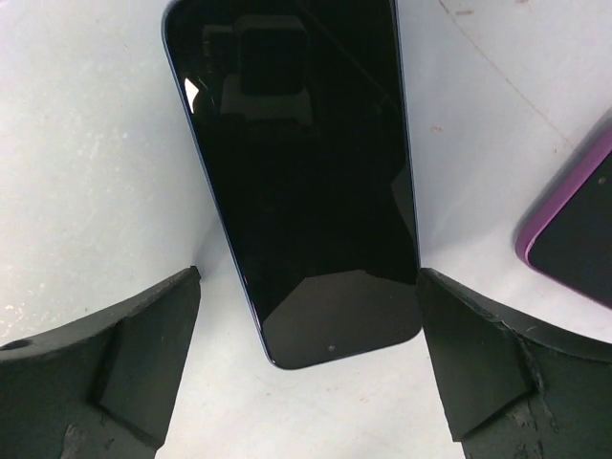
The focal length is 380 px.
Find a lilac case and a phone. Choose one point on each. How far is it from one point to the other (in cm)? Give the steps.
Lilac case: pixel (589, 163), depth ≈ 14.0 cm
Phone: pixel (290, 85), depth ≈ 12.1 cm
Offset in the image plane ≈ 11.6 cm
Depth offset = 14.0 - 12.1 = 1.9 cm
Total distance = √(offset in the image plane² + depth offset²) = √(11.6² + 1.9²) = 11.8 cm
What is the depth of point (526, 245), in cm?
15.3
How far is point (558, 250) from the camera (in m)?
0.15
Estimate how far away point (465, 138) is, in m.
0.14
